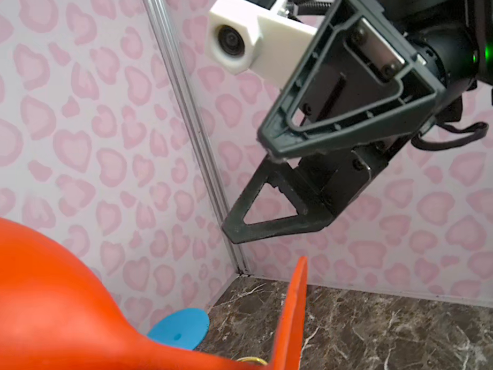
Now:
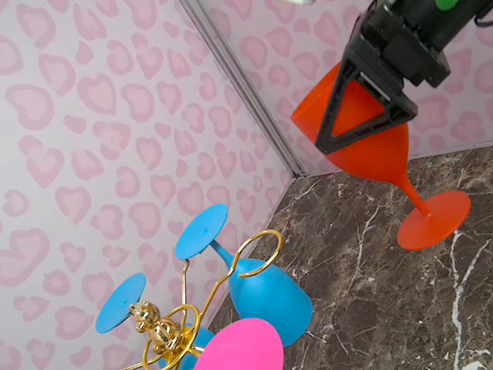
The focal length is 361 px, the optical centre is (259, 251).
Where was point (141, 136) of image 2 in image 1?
[104, 200]
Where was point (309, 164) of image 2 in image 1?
[254, 265]
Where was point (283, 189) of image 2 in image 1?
[226, 283]
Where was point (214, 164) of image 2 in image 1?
[168, 244]
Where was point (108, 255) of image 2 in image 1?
hidden
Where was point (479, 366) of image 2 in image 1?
out of view
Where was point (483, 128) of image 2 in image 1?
[410, 279]
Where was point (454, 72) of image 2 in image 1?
[395, 229]
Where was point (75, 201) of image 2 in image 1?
hidden
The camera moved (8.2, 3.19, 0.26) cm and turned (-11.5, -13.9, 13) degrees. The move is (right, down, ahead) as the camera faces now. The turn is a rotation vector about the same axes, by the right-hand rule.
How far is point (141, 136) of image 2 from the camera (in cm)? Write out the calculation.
In image 1: (104, 200)
Lens distortion: small, but non-square pixels can throw off triangulation
Estimated depth ≈ 74.5 cm
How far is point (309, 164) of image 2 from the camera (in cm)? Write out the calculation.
In image 1: (254, 265)
Lens distortion: small, but non-square pixels can throw off triangulation
Estimated depth ≈ 101.8 cm
